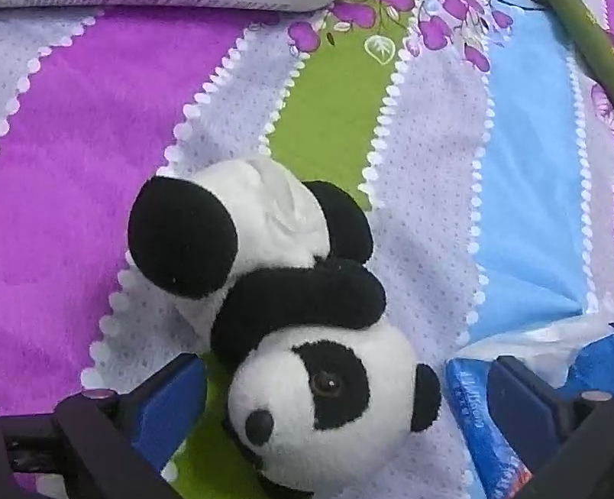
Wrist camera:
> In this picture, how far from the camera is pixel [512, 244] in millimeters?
approximately 262 mm
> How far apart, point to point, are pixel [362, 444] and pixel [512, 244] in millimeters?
approximately 160 mm
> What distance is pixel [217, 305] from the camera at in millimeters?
approximately 161 mm
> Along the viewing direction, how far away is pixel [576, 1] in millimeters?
approximately 387 mm
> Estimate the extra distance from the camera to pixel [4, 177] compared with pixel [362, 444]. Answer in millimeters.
approximately 46 mm
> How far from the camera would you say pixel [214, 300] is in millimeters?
approximately 160 mm
